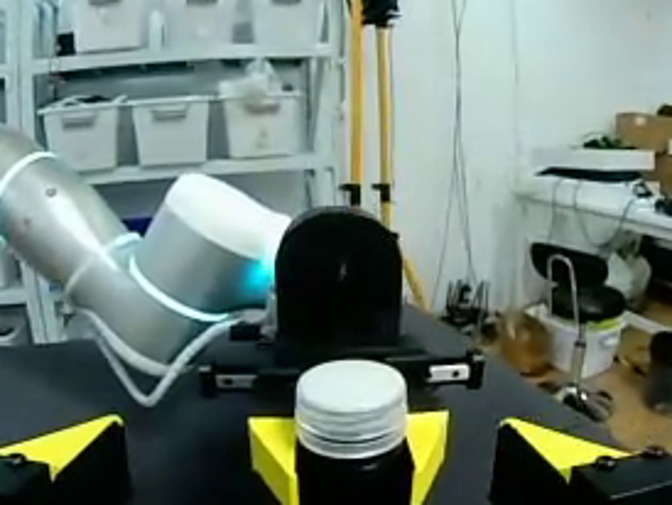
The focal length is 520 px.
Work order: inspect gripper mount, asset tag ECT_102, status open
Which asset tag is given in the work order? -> The asset tag is ECT_102.
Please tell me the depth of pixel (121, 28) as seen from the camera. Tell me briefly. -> I'd estimate 1.56m.
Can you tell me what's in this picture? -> It shows a silver and white robot arm with a glowing blue light beside a dark table, a dark container with a pale screw lid in front, yellow and black gripper parts along the bottom, and shelves of bins and a cluttered desk behind.
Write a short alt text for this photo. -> A workshop seen from a gripper's camera, with a robot arm over a dark table and storage shelves behind it.
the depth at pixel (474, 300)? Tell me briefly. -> 2.77m, roughly.
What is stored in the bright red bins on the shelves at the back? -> The bins on the shelves are white or pale grey rather than red, and their contents can't be made out clearly.
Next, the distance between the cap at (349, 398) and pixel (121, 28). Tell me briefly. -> Around 1.78m, point to point.
